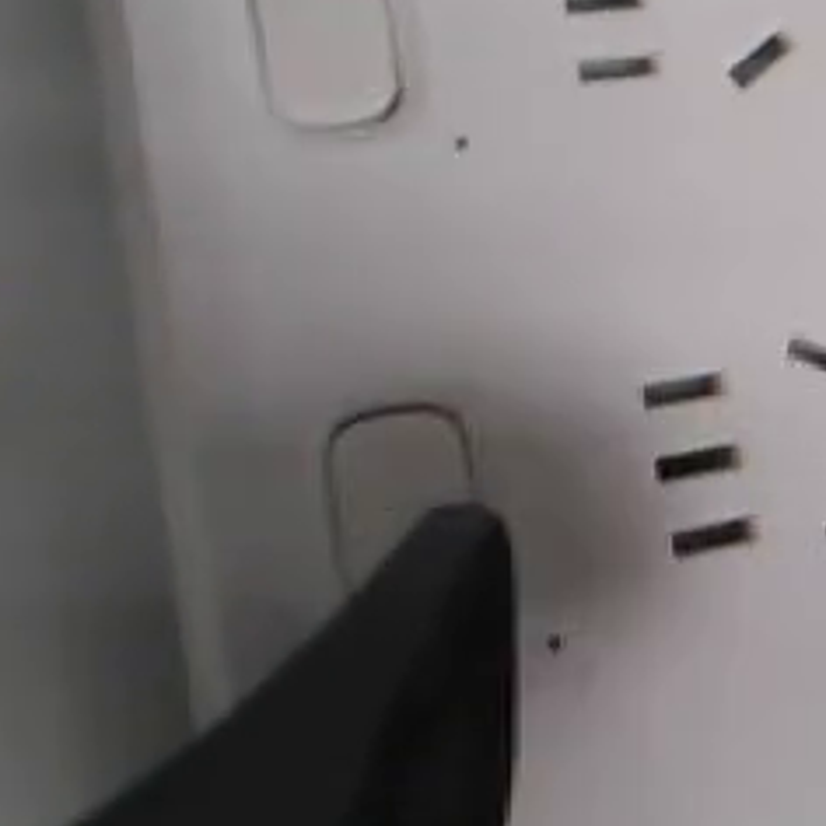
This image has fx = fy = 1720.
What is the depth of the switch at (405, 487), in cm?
13.7
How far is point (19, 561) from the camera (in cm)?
15.4
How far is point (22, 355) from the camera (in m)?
0.158
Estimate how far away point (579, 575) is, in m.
0.143
